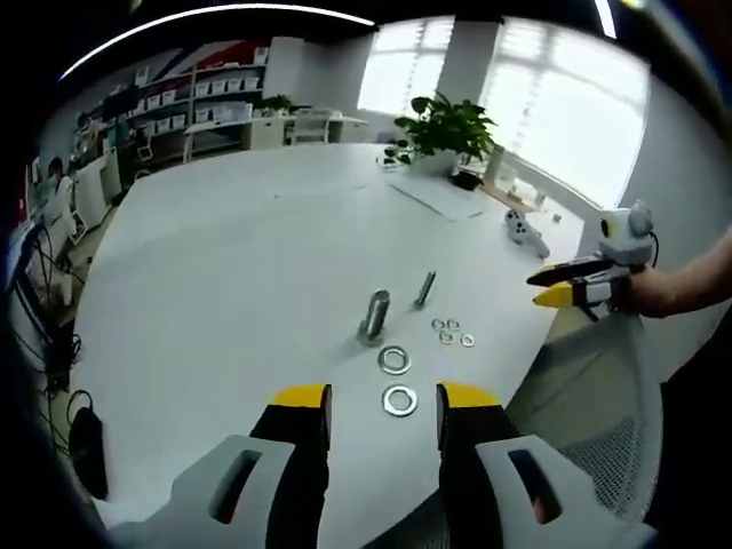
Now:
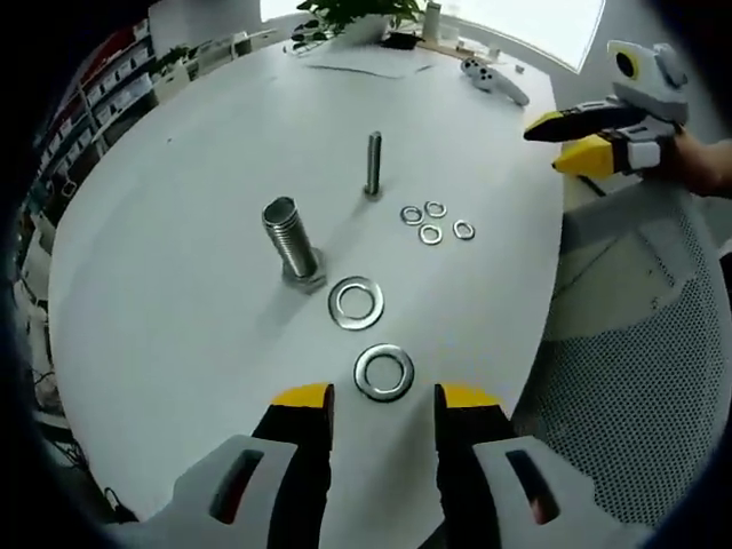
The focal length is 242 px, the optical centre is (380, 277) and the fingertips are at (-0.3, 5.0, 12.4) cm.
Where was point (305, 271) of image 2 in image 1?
[373, 333]
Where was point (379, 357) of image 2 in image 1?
[399, 391]
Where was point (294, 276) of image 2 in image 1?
[365, 333]
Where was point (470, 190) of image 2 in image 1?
[480, 318]
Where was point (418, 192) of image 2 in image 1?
[447, 311]
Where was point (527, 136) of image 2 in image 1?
[529, 282]
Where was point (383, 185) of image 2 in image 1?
[427, 301]
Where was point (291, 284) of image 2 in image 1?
[359, 337]
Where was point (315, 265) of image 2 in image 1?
[379, 332]
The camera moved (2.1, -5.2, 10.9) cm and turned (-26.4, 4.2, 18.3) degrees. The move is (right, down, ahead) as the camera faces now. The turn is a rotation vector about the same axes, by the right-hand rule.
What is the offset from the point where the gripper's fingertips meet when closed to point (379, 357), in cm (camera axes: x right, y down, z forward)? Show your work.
Same point in image 1: (399, 391)
Lens distortion: too large to triangulate
Depth by eye ≈ 14.3 cm
Right of the camera ≈ 0.0 cm
Down from the camera ≈ 4.9 cm
From the fingertips = (right, down, depth) - fingertips = (0.0, 4.9, 14.3) - (-0.3, 5.0, 12.4) = (0.3, -0.1, 1.9) cm
Is that point where the fingertips would close? no
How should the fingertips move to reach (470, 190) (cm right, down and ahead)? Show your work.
Same point in image 1: (480, 318)
Lens distortion: too large to triangulate
Depth by eye ≈ 21.0 cm
Right of the camera ≈ 8.7 cm
Down from the camera ≈ -8.4 cm
From the fingertips = (right, down, depth) - fingertips = (8.7, -8.4, 21.0) - (-0.3, 5.0, 12.4) = (9.0, -13.4, 8.6) cm
Is that point where the fingertips would close? no
